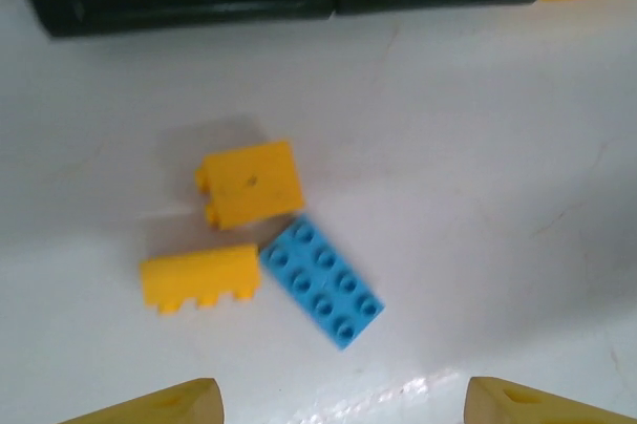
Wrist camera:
Which side of the photo is the yellow brick seen at (199, 275) on, left or right?
left
Which way should the gripper move sideways to back away from the yellow brick seen at (199, 275), left or right, from the camera's view?
right
Using the usual image convention with the origin at the top-left corner, which has a smaller row index: the yellow brick seen at (199, 275) or the yellow lego seen at (253, 184)?
the yellow lego
